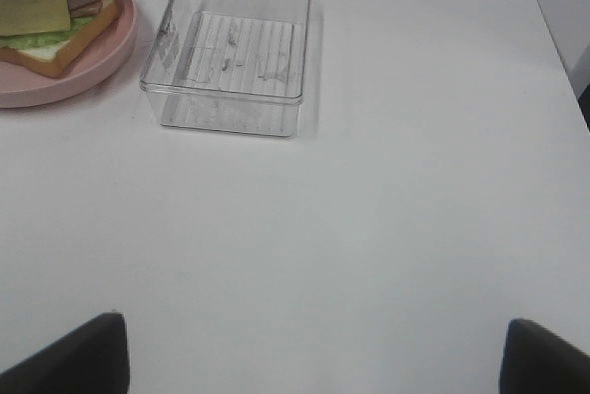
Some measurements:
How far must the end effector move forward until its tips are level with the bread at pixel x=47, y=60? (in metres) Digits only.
0.362

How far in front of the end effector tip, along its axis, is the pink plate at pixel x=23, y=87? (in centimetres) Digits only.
36.1

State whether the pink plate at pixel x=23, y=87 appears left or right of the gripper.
left

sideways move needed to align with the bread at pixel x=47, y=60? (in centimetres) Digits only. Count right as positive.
-22.9

